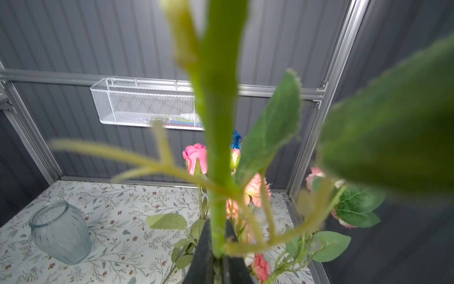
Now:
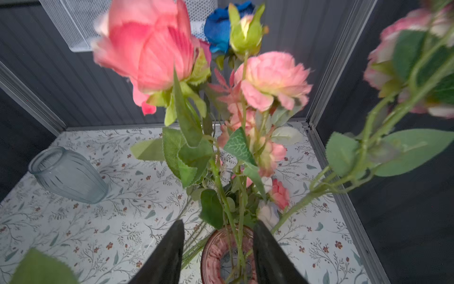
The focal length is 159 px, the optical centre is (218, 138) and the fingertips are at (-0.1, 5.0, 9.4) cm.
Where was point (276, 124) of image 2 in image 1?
[252, 212]
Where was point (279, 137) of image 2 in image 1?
[253, 222]
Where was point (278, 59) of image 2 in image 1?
[252, 177]
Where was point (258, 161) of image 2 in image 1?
[239, 238]
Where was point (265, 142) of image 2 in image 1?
[245, 224]
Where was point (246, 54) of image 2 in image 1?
[234, 170]
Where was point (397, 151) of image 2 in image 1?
[322, 244]
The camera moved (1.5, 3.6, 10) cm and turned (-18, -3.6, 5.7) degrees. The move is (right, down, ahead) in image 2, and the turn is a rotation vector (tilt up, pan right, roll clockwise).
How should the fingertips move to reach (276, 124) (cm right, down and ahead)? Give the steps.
In image 1: (252, 212)
Lens distortion: small, but non-square pixels can throw off triangulation
Estimated depth ≈ 15.8 cm
Right of the camera = (x − centre x) × depth / focal length = (276 − 218) × 15.8 / 159 = 5.8 cm
Down from the camera = (y − centre y) × depth / focal length = (124 − 138) × 15.8 / 159 = -1.4 cm
From the fingertips = (right, down, depth) − fingertips = (5.8, -1.4, 15.8) − (-0.1, 5.0, 9.4) = (5.9, -6.4, 6.4) cm
Between the fingers? no
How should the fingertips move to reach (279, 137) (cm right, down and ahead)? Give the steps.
In image 1: (253, 222)
Lens distortion: small, but non-square pixels can throw off triangulation
Estimated depth ≈ 16.0 cm
Right of the camera = (x − centre x) × depth / focal length = (279 − 218) × 16.0 / 159 = 6.1 cm
Down from the camera = (y − centre y) × depth / focal length = (137 − 138) × 16.0 / 159 = -0.1 cm
From the fingertips = (right, down, depth) − fingertips = (6.1, -0.1, 16.0) − (-0.1, 5.0, 9.4) = (6.2, -5.1, 6.6) cm
Between the fingers? no
